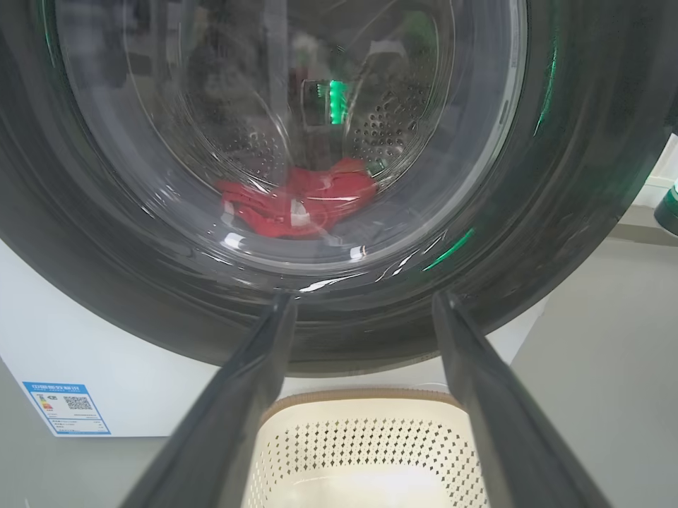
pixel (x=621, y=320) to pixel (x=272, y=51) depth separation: 0.547 meters
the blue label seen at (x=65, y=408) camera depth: 0.418 meters
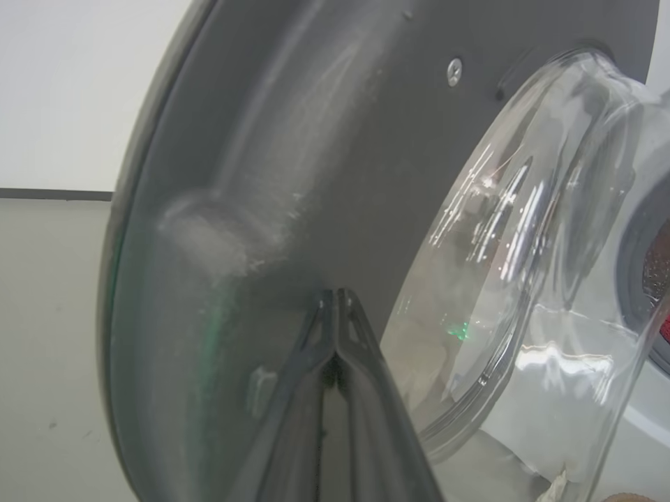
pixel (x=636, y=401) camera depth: 0.430 meters
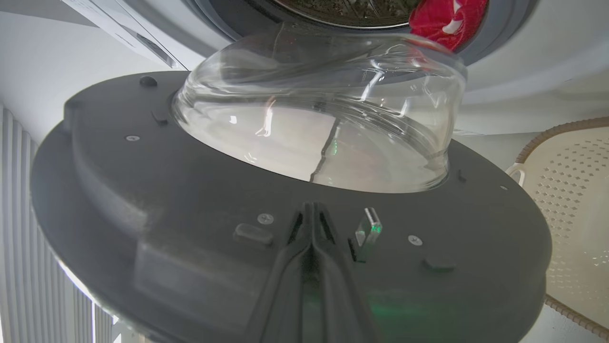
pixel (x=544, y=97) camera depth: 0.284 meters
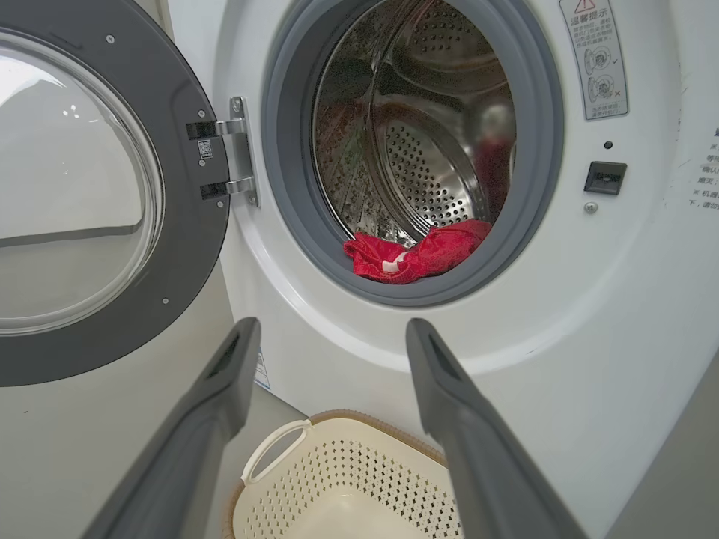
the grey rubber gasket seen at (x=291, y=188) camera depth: 0.491 meters
